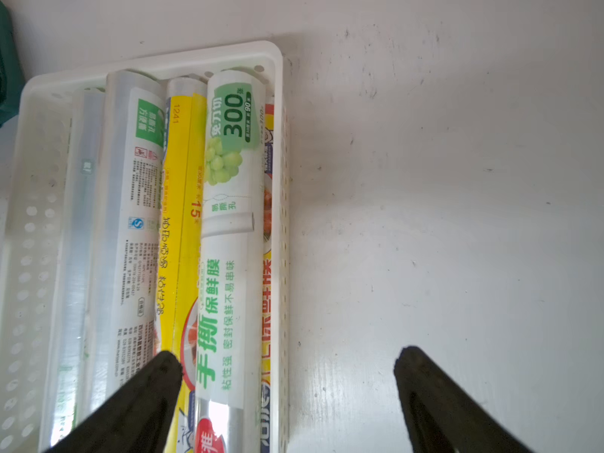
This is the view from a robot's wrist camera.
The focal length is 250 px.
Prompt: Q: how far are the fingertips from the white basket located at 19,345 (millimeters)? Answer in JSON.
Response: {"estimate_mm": 283}

